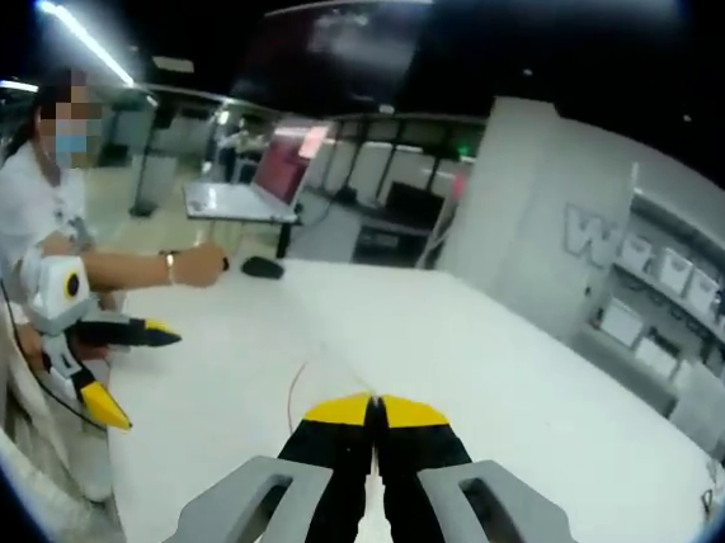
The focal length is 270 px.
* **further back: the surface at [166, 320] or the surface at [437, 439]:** surface at [166, 320]
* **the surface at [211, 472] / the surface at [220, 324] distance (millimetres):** 255
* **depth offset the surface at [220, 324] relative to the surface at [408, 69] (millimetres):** -69
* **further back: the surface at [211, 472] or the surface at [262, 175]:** surface at [262, 175]
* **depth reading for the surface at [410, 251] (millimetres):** 2808
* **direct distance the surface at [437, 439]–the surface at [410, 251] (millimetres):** 2795
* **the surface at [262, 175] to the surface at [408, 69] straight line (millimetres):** 535
